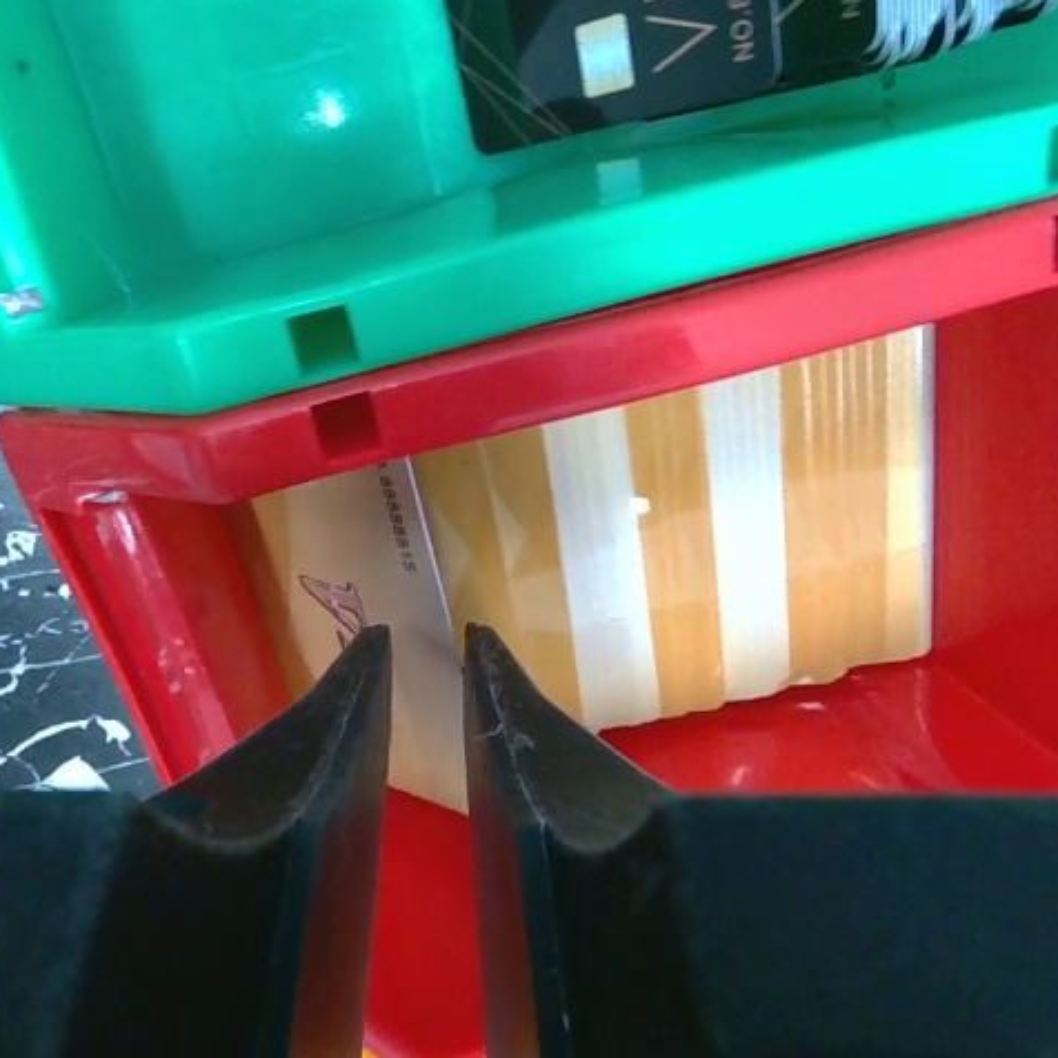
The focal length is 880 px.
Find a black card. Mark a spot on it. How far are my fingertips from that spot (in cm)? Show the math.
Where the fingertips would meet: at (425, 649), depth ≈ 14.9 cm
Black card: at (559, 63), depth ≈ 14.5 cm
Ahead = object depth - fingertip depth = 14.5 - 14.9 = -0.4 cm
Right of the fingertips ≈ 2.2 cm
Down from the fingertips ≈ -9.8 cm
Total distance = √(ahead² + right² + down²) = √((-0.4)² + 2.2² + (-9.8)²) = 10.1 cm
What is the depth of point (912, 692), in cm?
19.1
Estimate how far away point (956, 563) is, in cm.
18.1
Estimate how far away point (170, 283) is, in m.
0.148
